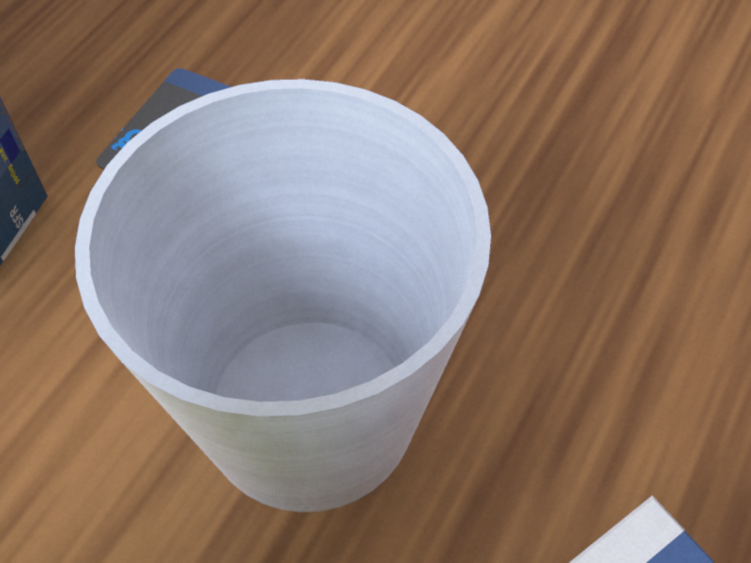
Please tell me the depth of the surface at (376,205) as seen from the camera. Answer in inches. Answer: 9.6 inches
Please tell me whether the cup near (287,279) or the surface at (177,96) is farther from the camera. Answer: the surface at (177,96)
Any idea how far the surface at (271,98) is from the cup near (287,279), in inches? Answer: 2.6 inches
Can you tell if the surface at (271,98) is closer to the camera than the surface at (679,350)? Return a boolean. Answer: true
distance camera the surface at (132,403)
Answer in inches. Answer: 11.0 inches
